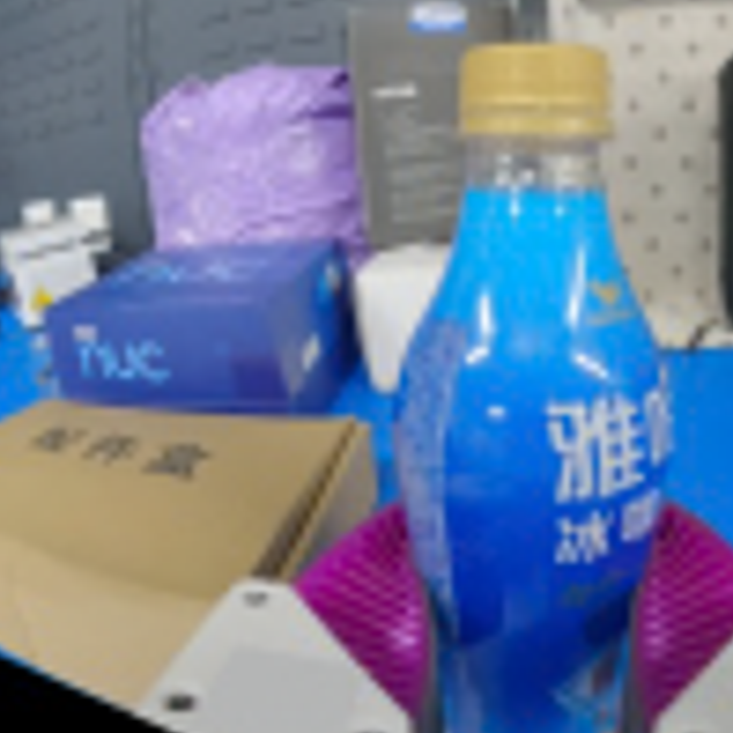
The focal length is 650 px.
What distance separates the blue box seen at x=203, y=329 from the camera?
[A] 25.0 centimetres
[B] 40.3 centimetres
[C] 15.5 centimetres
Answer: [B] 40.3 centimetres
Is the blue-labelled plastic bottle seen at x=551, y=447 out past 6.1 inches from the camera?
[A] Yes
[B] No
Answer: [B] No
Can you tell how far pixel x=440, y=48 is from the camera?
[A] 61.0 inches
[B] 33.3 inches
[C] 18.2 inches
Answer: [C] 18.2 inches
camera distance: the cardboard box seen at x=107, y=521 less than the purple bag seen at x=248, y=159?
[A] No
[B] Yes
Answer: [B] Yes
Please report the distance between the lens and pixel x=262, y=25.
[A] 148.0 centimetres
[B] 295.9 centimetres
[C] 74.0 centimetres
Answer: [C] 74.0 centimetres
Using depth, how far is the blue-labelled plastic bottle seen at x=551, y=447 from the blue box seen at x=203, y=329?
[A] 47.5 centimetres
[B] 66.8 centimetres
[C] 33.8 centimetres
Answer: [C] 33.8 centimetres
